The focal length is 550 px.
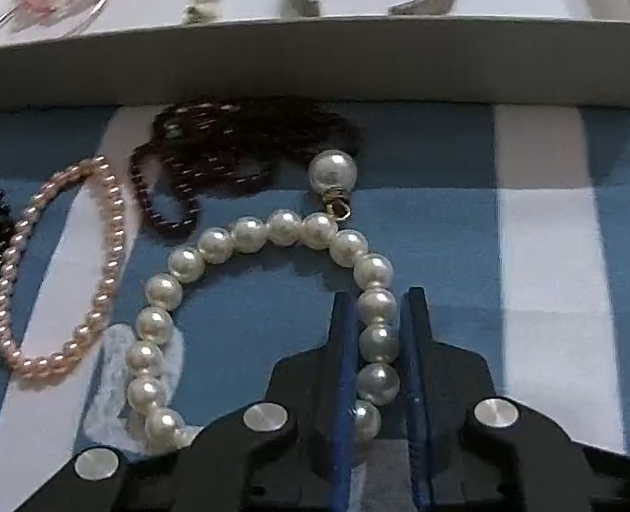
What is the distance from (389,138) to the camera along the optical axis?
0.525 feet

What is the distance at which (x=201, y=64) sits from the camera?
161 millimetres

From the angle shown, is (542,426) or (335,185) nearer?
(542,426)

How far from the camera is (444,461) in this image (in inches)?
2.87

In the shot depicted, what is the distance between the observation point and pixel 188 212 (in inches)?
6.10

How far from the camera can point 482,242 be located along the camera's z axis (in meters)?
0.14

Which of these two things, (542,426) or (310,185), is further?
(310,185)

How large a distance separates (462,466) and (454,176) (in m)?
0.10

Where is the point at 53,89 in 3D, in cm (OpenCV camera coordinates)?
(-9.8, -5.7, 18.1)

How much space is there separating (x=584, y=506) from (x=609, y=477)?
0.01m

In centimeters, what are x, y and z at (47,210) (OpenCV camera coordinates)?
(-8.9, -1.2, 16.8)

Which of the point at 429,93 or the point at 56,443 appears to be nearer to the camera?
the point at 56,443

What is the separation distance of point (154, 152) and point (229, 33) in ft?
0.15

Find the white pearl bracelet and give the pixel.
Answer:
(238, 243)

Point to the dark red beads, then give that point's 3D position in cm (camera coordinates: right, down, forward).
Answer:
[238,153], at (-2.3, -3.0, 16.3)

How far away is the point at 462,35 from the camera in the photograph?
0.14 metres

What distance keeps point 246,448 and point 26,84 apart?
0.17 meters

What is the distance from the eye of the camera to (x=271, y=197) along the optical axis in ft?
0.51

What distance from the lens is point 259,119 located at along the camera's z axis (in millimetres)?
165
